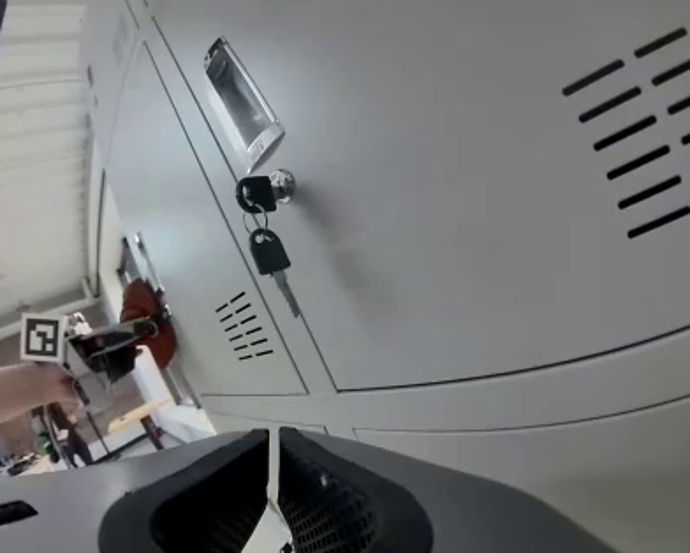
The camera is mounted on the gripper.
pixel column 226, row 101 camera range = 159 mm
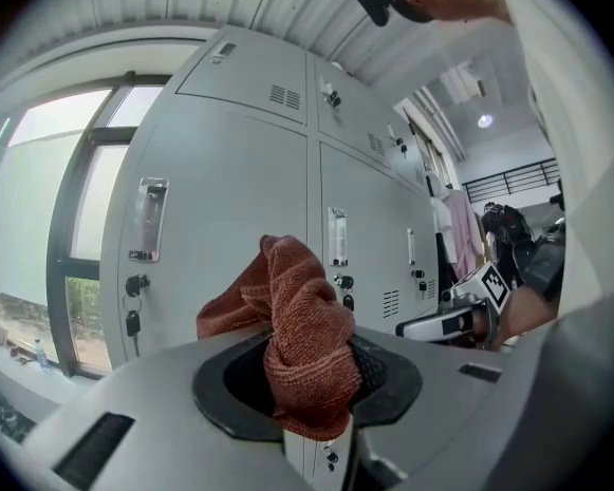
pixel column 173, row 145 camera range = 163 mm
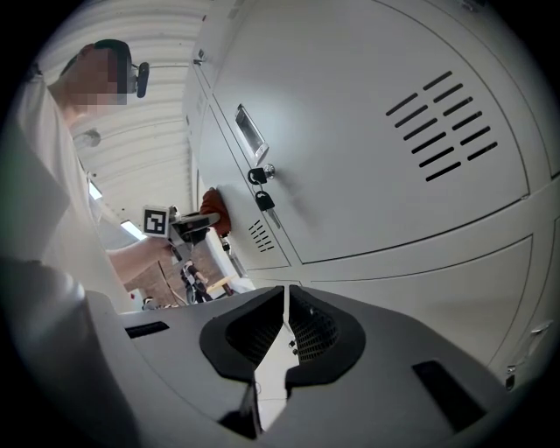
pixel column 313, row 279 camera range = 183 mm
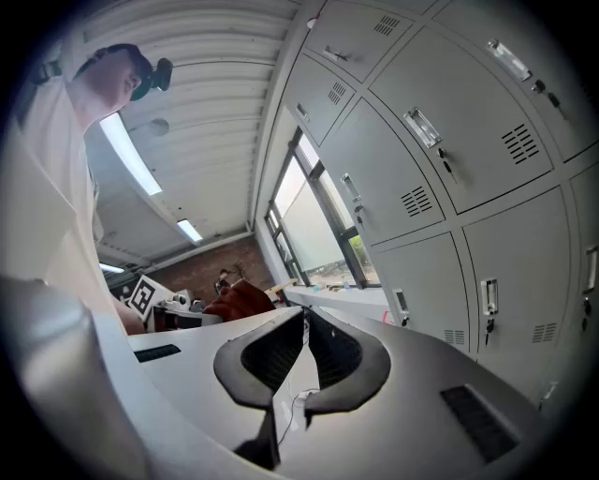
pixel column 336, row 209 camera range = 1582 mm
